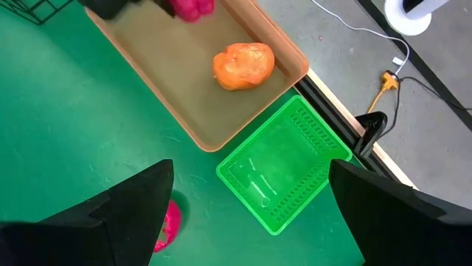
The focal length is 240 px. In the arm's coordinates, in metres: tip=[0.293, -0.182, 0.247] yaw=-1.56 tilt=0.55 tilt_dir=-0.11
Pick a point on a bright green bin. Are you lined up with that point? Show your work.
Bright green bin: at (273, 172)
Going straight down, the gripper lands at: (230, 174)
Error right in the image ~ 0.065 m
Error up in the image ~ 0.003 m
Image right, in the arm's axes = (cos(yaw), sin(yaw)) = (cos(-1.56), sin(-1.56)) = (0.011, -1.000)
Image up, in the arm's axes = (-sin(yaw), cos(yaw)) = (1.000, 0.011)
Move = error right * image right + error up * image up = 0.065 * (0.011, -1.000) + 0.003 * (1.000, 0.011) = (0.004, -0.065) m
Target = tip + move = (0.293, -0.182) + (0.004, -0.065) = (0.297, -0.247) m
Distance to move = sqrt(0.004**2 + (-0.065)**2) = 0.065 m
Lined up (within 0.02 m)? 0.065 >= 0.02, so no
